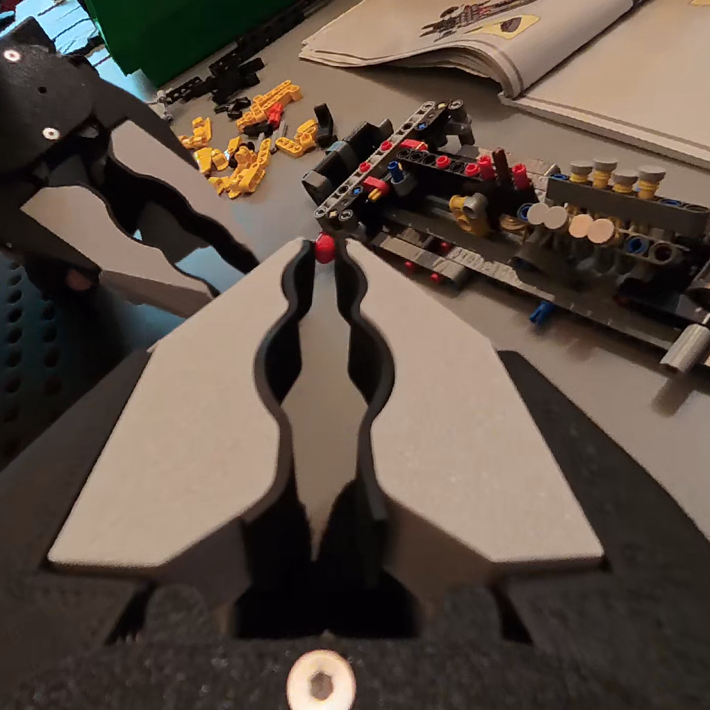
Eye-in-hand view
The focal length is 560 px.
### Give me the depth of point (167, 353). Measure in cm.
around 9.4 cm

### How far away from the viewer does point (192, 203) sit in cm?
around 25.0 cm

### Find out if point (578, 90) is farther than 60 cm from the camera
no

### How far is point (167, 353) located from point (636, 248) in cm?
around 15.1 cm

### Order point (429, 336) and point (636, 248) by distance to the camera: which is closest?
point (429, 336)

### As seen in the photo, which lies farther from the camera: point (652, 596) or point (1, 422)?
point (1, 422)

